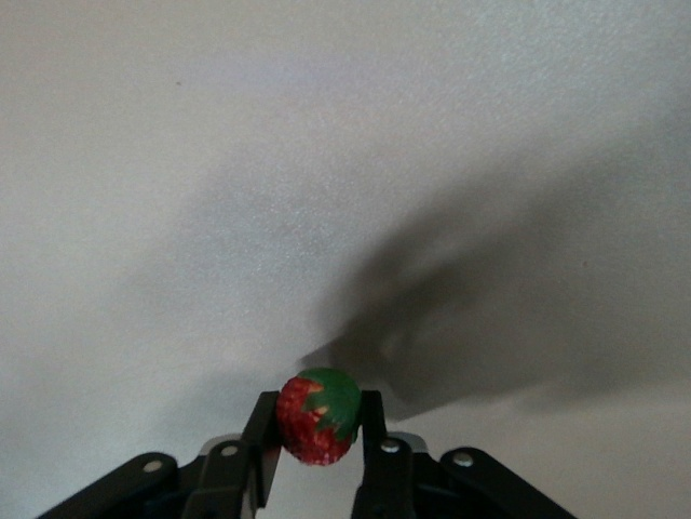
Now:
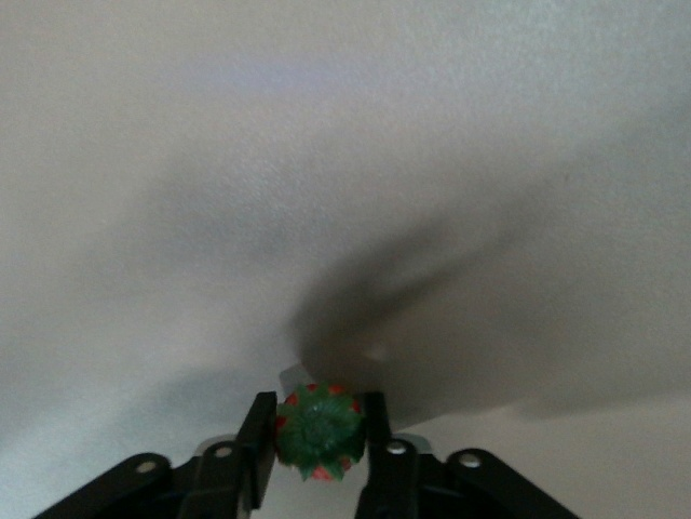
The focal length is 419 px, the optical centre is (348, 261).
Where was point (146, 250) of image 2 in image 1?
[205, 328]
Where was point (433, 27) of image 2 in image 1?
[448, 143]
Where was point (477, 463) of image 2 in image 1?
on the gripper
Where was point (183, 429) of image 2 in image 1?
hidden
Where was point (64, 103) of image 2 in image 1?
[134, 210]
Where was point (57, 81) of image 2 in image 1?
[129, 193]
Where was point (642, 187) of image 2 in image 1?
[652, 272]
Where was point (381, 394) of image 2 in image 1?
on the gripper
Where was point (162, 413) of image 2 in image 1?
hidden
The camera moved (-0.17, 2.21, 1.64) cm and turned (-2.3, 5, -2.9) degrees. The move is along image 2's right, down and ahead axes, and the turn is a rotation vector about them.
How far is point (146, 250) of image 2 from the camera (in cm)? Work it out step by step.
Match in image 1: (205, 328)
Lens distortion: small
With the camera's turn undone = (205, 328) rotated by (2.3, -5, 2.9) degrees = (161, 304)
Parallax in y = 304 - 250 = 54 px
Pixels from centre = 304 - 261 = 43 px
Depth = (focal length * move down - pixels from centre * move ahead) / parallax = (419 * 2.21 - 43 * 1.64) / 54 = (925.99 - 70.52) / 54 = 855.47 / 54 = 15.8 cm
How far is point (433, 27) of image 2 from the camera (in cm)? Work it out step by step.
Match in image 1: (448, 143)
Lens distortion: small
With the camera's turn undone = (448, 143) rotated by (2.3, -5, 2.9) degrees = (417, 131)
Parallax in y = 131 - 27 = 104 px
Pixels from centre = 131 - 261 = -130 px
Depth = (focal length * move down - pixels from centre * move ahead) / parallax = (419 * 2.21 - (-130) * 1.64) / 104 = (925.99 - (-213.2)) / 104 = 1139.19 / 104 = 11.0 cm
